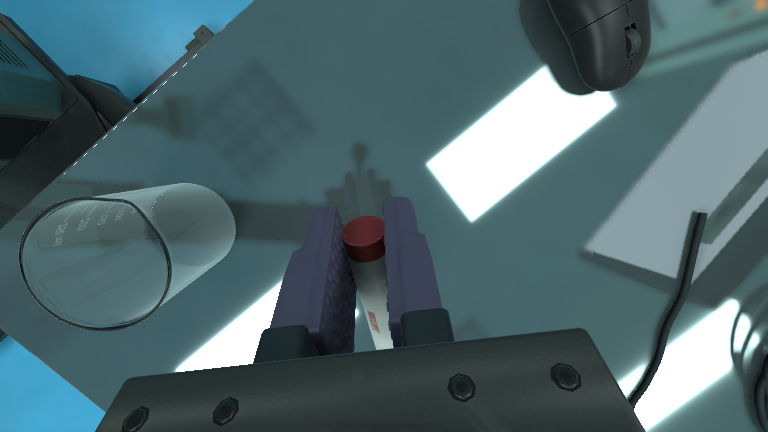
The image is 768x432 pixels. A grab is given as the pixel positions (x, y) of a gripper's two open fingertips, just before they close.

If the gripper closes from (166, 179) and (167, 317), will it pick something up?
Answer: Yes

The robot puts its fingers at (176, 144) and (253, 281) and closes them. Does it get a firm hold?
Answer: No

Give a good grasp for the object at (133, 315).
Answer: [[94, 179], [175, 314]]

